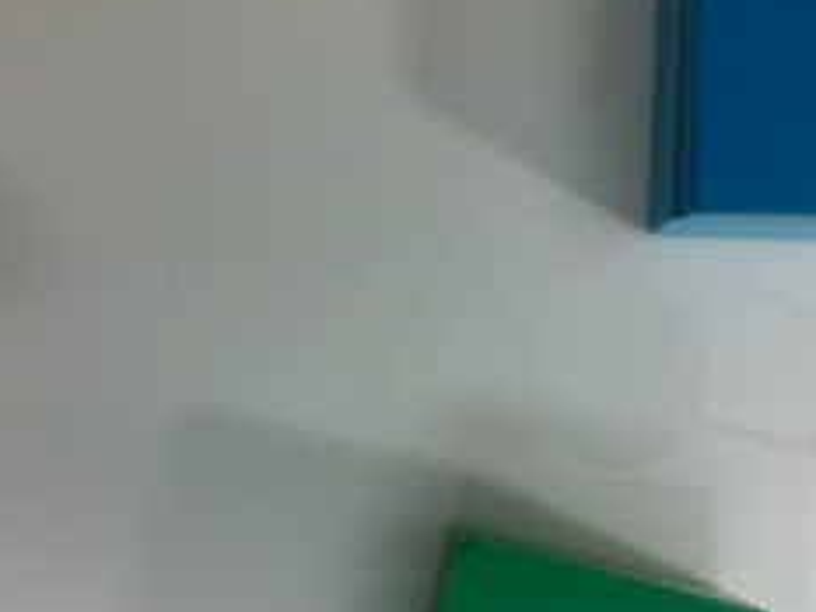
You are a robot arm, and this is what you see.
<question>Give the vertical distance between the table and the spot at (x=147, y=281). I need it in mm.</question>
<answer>0</answer>
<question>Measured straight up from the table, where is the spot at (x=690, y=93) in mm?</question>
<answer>25</answer>
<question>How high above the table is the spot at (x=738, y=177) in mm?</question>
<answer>27</answer>
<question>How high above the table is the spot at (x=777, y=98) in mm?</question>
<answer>27</answer>
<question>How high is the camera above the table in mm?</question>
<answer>226</answer>
